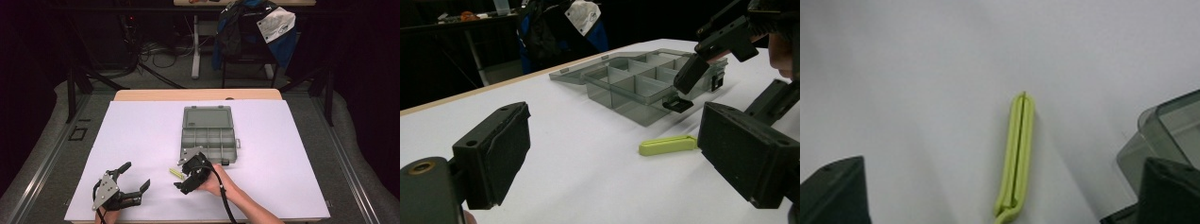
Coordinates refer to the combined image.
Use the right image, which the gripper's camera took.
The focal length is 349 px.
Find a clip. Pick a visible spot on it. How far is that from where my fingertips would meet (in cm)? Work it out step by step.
Where the fingertips would meet: at (1001, 174), depth ≈ 11.2 cm
Clip: at (1015, 162), depth ≈ 14.2 cm
Ahead = object depth − fingertip depth = 14.2 − 11.2 = 3.0 cm
Right of the fingertips ≈ 0.8 cm
Down from the fingertips ≈ -0.3 cm
Distance = √(ahead² + right² + down²) = √(3.0² + 0.8² + (-0.3)²) = 3.1 cm
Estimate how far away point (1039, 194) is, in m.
0.15
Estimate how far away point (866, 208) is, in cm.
9.1
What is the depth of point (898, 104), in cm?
16.6
